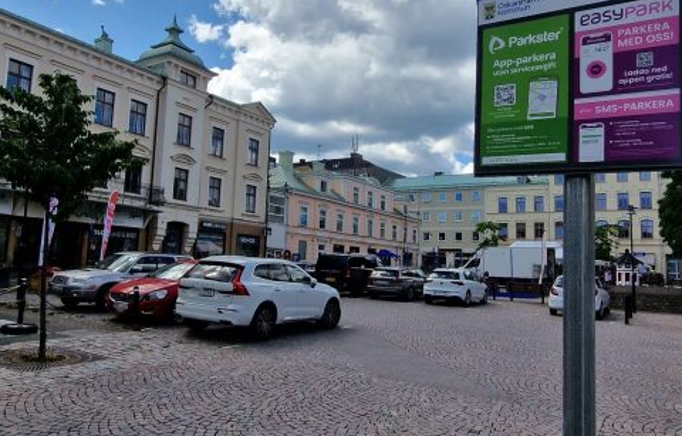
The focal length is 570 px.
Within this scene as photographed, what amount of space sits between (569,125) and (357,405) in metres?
5.65

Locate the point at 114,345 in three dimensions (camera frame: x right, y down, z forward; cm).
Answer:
(-423, 238, 1042)

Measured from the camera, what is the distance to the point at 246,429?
5.94 m

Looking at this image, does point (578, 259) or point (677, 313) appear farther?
point (677, 313)

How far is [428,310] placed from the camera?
74.6 feet

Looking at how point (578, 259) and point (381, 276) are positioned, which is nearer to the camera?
point (578, 259)

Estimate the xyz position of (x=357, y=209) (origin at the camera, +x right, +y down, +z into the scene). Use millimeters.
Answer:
(1601, -916, 59283)

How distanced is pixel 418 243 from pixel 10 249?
55.3m

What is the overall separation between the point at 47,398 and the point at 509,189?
239ft

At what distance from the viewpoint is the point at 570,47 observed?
2279mm

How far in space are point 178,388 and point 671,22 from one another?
705 cm

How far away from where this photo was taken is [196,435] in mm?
5684

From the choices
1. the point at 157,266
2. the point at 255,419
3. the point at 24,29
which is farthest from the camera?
the point at 24,29

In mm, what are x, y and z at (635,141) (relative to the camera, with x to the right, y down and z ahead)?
(1081, -284, 2146)

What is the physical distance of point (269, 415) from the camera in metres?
6.51

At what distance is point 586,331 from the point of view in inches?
85.3

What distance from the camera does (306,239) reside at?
5112 centimetres

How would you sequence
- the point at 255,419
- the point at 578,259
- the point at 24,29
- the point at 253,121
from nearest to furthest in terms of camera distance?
the point at 578,259 < the point at 255,419 < the point at 24,29 < the point at 253,121

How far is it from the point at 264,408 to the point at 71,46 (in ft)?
93.1

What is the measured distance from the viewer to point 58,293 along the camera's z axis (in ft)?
51.6

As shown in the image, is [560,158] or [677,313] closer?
[560,158]

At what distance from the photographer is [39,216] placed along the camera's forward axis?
28.0 m

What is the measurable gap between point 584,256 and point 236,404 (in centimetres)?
563
